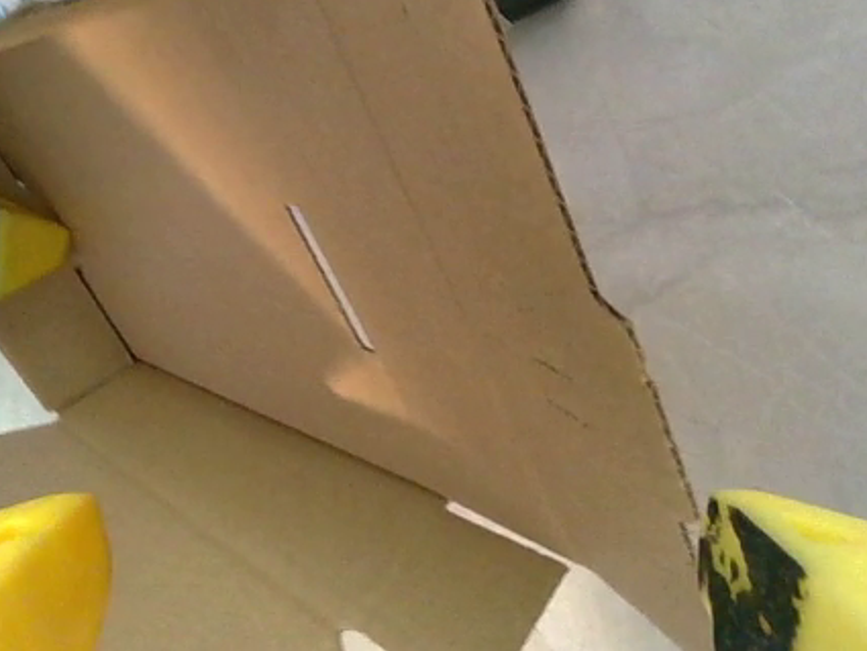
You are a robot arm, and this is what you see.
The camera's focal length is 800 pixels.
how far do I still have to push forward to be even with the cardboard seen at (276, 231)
9.5 centimetres
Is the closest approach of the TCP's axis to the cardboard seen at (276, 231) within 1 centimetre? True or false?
false
